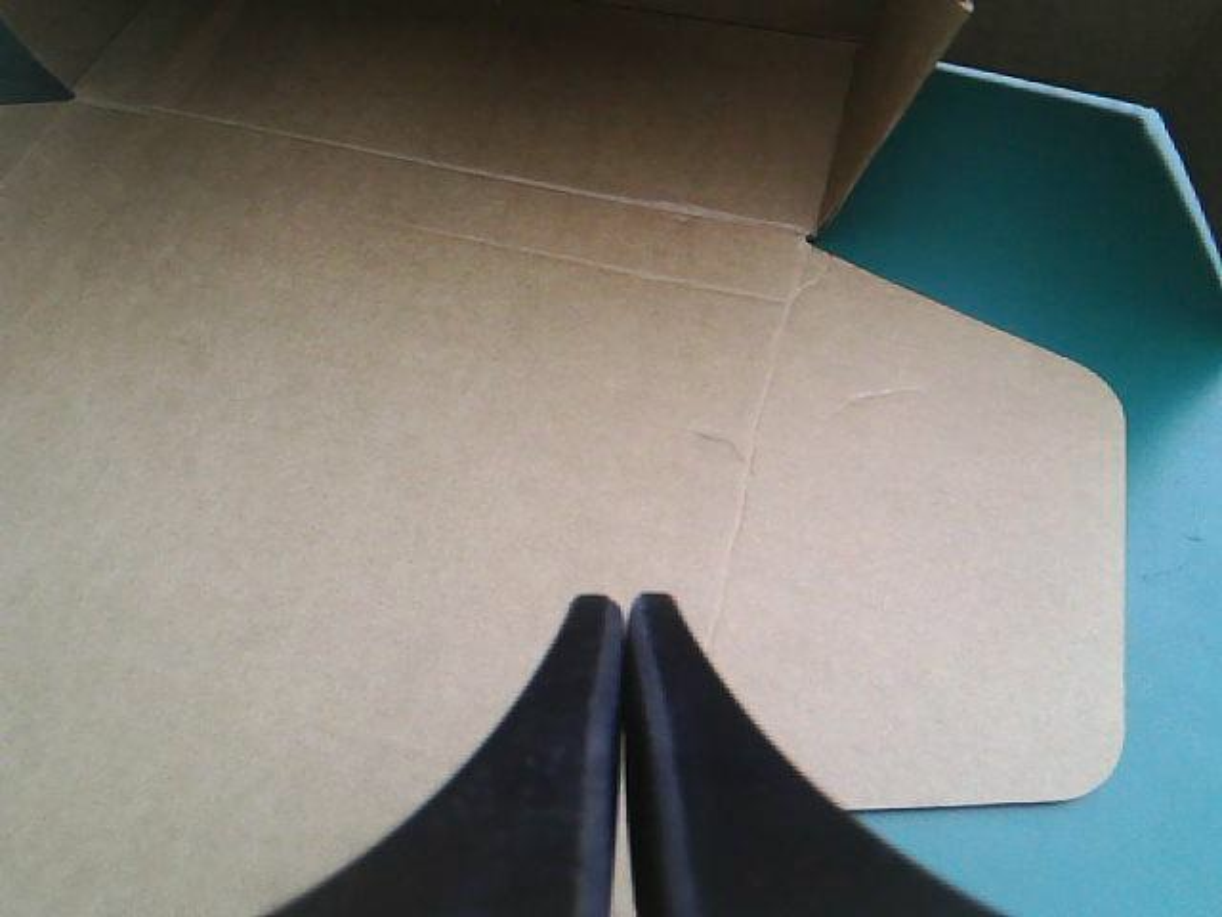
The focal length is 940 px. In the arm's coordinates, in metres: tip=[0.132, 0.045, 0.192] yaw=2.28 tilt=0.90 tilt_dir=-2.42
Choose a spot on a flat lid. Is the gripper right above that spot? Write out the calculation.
Flat lid: pixel (346, 440)
Spot straight below the gripper: (614, 806)
Offset right in the image: about -0.078 m
Offset up in the image: about 0.097 m
Image right, in the arm's axes = (cos(yaw), sin(yaw)) = (cos(2.28), sin(2.28)) = (-0.651, 0.759)
Image up, in the arm's axes = (-sin(yaw), cos(yaw)) = (-0.759, -0.651)
Move = offset right * image right + offset up * image up = -0.078 * (-0.651, 0.759) + 0.097 * (-0.759, -0.651) = (-0.023, -0.122) m
New position = tip + move = (0.132, 0.045) + (-0.023, -0.122) = (0.109, -0.077) m
Length of the move = sqrt((-0.023)^2 + (-0.122)^2) = 0.124 m
Lined up (within 0.02 m)? 0.124 >= 0.02, so no
